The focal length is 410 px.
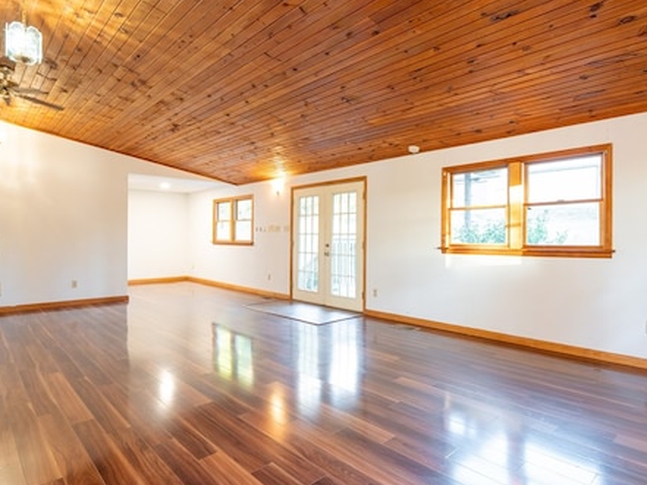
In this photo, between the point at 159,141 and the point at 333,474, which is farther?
the point at 159,141

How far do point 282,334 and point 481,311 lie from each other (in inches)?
95.0

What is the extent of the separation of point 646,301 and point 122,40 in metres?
5.19

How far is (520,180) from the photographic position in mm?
4379

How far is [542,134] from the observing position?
4.19 metres

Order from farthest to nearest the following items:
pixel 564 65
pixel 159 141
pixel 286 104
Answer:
pixel 159 141 → pixel 286 104 → pixel 564 65

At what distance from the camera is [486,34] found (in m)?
2.86

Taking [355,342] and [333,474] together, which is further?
[355,342]

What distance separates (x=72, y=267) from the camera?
7303mm

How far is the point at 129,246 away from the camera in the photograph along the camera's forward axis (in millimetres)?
10061

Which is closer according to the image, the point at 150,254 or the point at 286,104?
the point at 286,104

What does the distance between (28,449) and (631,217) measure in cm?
488

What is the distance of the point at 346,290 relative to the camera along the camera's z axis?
6663 millimetres

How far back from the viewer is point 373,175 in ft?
20.2

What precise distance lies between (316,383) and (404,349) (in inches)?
51.5

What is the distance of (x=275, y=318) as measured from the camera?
237 inches

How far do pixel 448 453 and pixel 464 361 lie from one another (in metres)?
1.75

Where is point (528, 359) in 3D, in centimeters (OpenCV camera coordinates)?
(203, 115, 383)

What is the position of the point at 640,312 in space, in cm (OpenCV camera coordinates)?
(296, 66, 351)

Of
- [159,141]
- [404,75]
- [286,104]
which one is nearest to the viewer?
[404,75]

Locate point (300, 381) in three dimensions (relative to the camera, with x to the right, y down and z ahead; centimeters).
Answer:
(-17, 115, 343)

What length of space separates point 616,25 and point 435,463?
3.00 m

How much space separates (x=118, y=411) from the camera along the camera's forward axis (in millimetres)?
2984
